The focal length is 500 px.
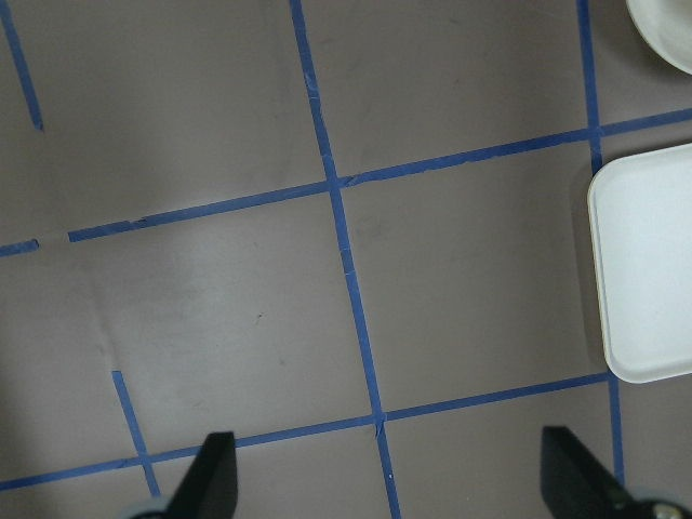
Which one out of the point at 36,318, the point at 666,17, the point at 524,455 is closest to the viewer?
the point at 666,17

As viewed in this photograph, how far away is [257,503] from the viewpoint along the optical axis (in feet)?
1.739

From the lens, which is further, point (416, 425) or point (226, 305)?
point (416, 425)

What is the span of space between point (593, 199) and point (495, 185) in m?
0.089

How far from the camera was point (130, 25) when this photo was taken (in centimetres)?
42.3

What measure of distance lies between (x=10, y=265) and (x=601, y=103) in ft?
1.842

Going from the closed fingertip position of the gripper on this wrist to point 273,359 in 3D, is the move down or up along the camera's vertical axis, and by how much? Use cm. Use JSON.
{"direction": "down", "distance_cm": 3.9}

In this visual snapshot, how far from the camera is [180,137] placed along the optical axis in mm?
445

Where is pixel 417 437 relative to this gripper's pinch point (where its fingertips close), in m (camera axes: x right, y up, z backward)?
(0.060, -0.123, -0.356)

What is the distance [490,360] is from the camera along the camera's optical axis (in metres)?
0.497

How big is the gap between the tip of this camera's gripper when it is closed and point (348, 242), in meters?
0.317

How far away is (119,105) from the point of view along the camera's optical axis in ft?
1.439

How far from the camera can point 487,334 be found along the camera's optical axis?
1.610ft

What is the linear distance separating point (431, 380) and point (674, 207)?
0.909 feet

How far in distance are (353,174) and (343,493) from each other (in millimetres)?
333

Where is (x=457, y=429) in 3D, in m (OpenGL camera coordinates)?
(0.113, -0.173, -0.514)

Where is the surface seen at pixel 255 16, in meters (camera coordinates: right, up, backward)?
(-0.077, 0.206, -0.422)

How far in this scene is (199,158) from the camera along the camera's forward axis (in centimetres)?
45.0

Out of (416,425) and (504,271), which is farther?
(416,425)

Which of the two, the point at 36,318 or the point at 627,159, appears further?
the point at 36,318

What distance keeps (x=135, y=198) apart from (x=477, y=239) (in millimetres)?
316

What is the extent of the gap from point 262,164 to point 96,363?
0.843ft

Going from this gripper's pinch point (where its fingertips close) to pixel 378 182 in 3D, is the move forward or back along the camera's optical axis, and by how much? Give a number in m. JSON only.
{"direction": "forward", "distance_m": 0.295}

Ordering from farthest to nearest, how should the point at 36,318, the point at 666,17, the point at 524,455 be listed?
the point at 524,455 → the point at 36,318 → the point at 666,17

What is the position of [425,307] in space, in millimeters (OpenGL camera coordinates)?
(75, -45, -484)

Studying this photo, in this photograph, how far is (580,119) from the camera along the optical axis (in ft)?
1.457

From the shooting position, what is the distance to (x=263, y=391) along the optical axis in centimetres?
50.2
